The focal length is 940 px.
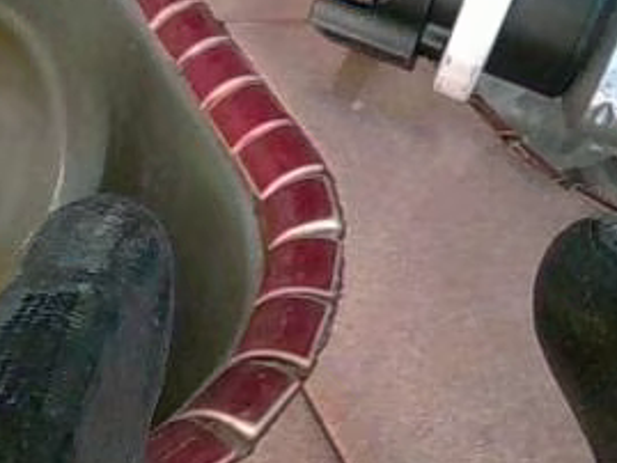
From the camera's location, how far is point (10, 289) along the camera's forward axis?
0.264ft

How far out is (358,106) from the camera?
248 millimetres

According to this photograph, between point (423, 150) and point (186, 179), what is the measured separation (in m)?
0.065

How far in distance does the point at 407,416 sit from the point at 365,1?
0.101m

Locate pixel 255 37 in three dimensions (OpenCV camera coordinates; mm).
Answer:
(-15, -55, 260)

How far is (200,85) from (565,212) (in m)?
0.102

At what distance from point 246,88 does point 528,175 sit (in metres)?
0.078

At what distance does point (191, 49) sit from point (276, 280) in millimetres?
86

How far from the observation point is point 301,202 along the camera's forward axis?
21.9cm

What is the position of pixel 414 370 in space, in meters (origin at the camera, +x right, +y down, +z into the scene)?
(0.021, 0.027, 0.184)

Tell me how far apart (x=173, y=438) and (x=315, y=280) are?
52mm

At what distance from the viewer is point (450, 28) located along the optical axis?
0.220 m

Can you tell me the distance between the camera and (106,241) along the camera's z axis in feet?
0.301

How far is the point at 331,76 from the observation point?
0.256m

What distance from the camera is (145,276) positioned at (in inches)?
3.61

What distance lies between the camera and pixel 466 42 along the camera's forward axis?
213 mm

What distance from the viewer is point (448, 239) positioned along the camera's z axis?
0.713 ft

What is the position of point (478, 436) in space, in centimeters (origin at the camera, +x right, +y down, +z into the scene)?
(3.2, 3.8, 17.6)
